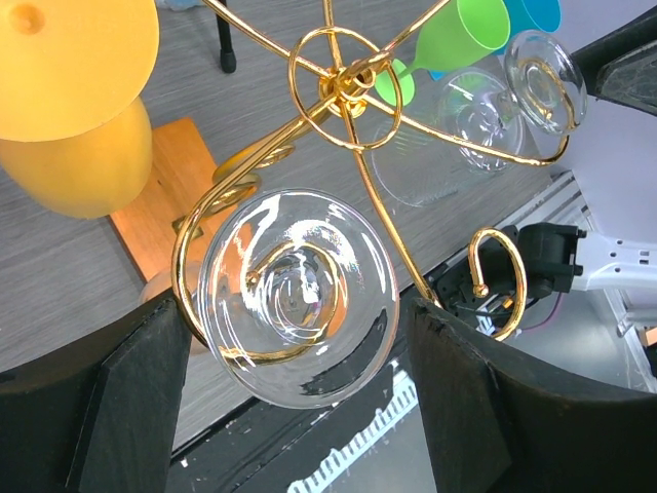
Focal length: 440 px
farther from camera (pixel 632,293 vs pixel 127,441) = Pixel 632,293
depth excess of pixel 243,340 over pixel 127,400 = 3.0 cm
pixel 160,180 depth from viewpoint = 43.8 cm
direct distance pixel 76,25–pixel 147,59 = 2.1 cm
est. distance pixel 243,340 to pixel 632,293 = 92.4 cm
range pixel 127,441 to pixel 160,180 = 38.3 cm
measured depth of pixel 147,59 = 13.4 cm
pixel 76,25 range from camera = 12.7 cm
